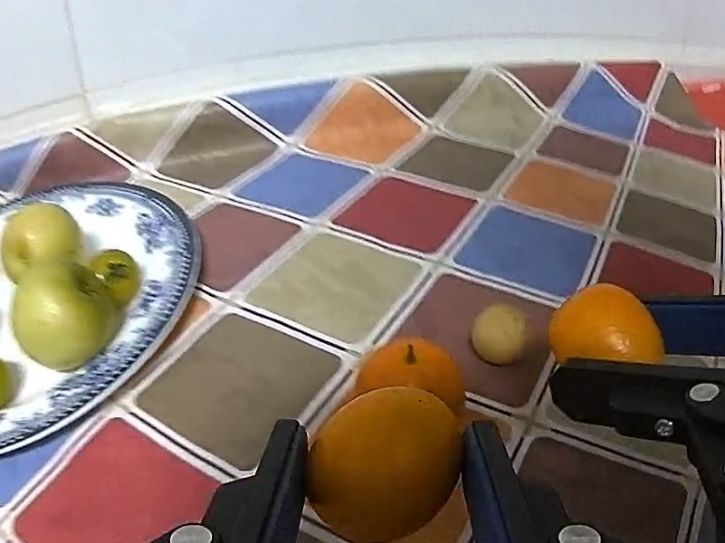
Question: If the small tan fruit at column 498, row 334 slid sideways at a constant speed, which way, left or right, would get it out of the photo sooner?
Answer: Right.

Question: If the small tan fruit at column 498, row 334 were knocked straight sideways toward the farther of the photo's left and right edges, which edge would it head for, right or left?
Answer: Left.

